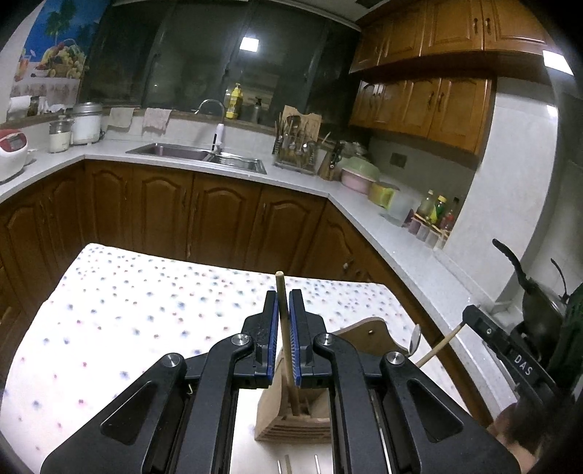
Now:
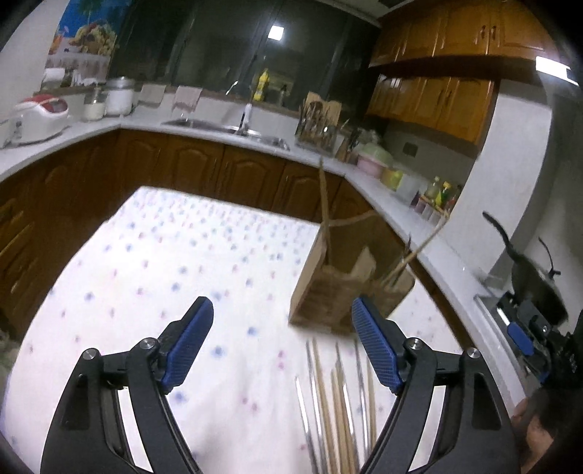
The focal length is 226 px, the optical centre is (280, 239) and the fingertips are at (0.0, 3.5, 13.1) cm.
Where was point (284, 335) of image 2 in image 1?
[248, 456]
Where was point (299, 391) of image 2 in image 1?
out of view
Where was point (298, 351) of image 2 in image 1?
[266, 473]
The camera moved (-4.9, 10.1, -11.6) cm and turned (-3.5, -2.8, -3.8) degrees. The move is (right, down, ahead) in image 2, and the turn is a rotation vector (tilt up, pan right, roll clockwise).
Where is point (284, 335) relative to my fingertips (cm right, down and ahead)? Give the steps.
Same point in image 1: (248, 456)
Lens distortion: too large to triangulate
Estimated depth ≈ 30.3 cm
Right of the camera ≈ 0.5 cm
Down from the camera ≈ 13.7 cm
Offset = (right, down, depth) − fingertips = (0.5, 13.7, 30.3) − (0.0, 3.5, 13.1) = (0.5, 10.2, 17.2) cm
Between the fingers? no
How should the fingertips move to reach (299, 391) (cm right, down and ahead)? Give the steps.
Same point in image 1: out of view, so can't triangulate
Estimated depth ≈ 23.3 cm
Right of the camera ≈ 2.3 cm
Down from the camera ≈ 18.8 cm
Offset = (right, down, depth) − fingertips = (2.3, 18.8, 23.3) − (0.0, 3.5, 13.1) = (2.3, 15.3, 10.2) cm
Between the fingers? no
